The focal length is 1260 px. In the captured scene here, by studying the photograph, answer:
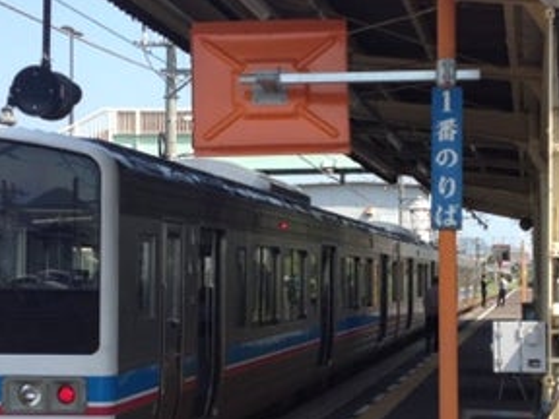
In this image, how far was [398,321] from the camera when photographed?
79.8 feet

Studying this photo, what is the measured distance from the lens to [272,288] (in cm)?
1254

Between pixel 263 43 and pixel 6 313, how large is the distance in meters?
2.18

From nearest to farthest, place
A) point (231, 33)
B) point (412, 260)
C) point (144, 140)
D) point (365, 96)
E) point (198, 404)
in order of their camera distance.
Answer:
point (231, 33) < point (198, 404) < point (365, 96) < point (412, 260) < point (144, 140)

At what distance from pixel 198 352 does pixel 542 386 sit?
3.72 m

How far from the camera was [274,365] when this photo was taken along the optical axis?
12.5m

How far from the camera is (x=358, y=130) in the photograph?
15.5 meters

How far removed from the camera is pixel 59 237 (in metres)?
7.57

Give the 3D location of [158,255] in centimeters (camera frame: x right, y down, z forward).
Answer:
(-82, 31, 859)

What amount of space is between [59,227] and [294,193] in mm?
7716

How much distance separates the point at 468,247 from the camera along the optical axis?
185 ft

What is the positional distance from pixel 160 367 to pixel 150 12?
282 centimetres

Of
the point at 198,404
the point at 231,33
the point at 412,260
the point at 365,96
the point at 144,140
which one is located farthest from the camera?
the point at 144,140

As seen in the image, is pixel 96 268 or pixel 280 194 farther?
pixel 280 194

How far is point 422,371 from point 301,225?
6.06 meters

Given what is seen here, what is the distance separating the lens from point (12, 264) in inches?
297

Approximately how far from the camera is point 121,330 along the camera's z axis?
766 cm

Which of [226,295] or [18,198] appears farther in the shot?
[226,295]

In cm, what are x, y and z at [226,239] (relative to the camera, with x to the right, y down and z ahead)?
(-45, 25, 1064)

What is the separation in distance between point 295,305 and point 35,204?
21.2 feet

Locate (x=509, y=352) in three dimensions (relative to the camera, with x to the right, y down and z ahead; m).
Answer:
(1.16, 0.72, 6.30)

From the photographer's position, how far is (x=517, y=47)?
10.5 m
